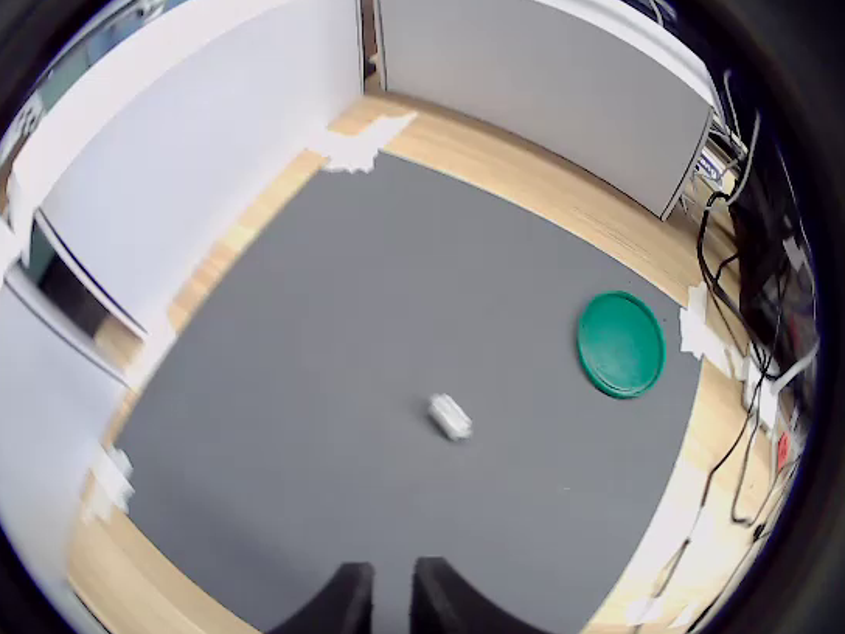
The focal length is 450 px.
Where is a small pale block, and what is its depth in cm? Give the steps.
Position in the image: (451, 414)
Endpoints: (430, 396), (467, 437)
Apparent span = sqrt((467 - 430)^2 + (437 - 396)^2) = 55 px
True span: about 3.3 cm
Depth = focal length * true span / apparent span = 450 * 3.3 / 55 = 27.0 cm
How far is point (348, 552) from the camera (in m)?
0.24
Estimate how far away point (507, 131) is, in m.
0.39
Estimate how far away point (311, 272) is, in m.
0.32
